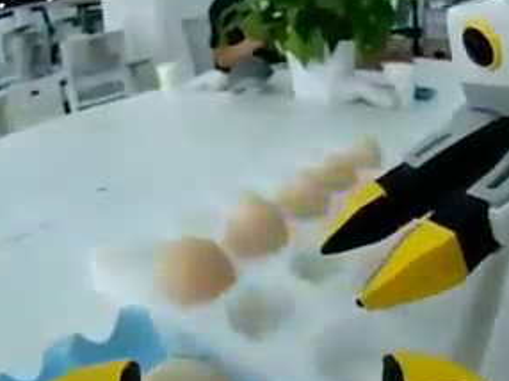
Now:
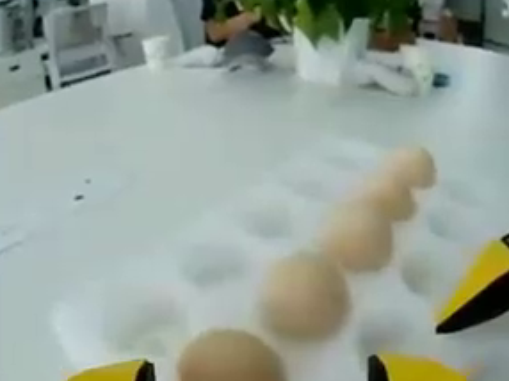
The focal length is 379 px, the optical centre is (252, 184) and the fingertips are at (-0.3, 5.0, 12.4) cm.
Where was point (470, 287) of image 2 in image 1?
[345, 216]
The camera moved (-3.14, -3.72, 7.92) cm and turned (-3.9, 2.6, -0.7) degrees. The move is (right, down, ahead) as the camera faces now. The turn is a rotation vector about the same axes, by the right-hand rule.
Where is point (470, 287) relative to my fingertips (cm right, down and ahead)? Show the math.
In image 1: (345, 216)
Lens distortion: too large to triangulate
Estimated depth ~ 13.7 cm
Right of the camera ~ 9.2 cm
Down from the camera ~ 4.3 cm
From the fingertips = (right, down, depth) - fingertips = (9.2, 4.3, 13.7) - (-0.3, 5.0, 12.4) = (9.5, -0.7, 1.3) cm
Would closing now pinch that exact spot? no
